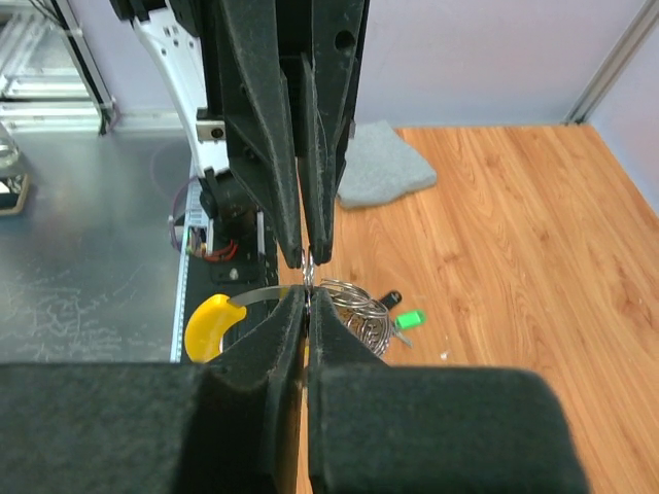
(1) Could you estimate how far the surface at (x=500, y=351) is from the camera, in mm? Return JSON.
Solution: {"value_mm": 572}
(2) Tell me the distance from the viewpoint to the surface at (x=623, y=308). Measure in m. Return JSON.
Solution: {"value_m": 0.626}
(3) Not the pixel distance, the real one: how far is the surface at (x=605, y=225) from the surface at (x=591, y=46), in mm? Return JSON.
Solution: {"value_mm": 368}
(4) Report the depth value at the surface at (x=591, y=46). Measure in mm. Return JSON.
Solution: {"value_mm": 790}
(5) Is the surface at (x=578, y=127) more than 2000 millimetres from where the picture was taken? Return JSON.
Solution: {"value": false}
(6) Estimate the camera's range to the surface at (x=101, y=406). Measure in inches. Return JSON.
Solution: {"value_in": 1.2}
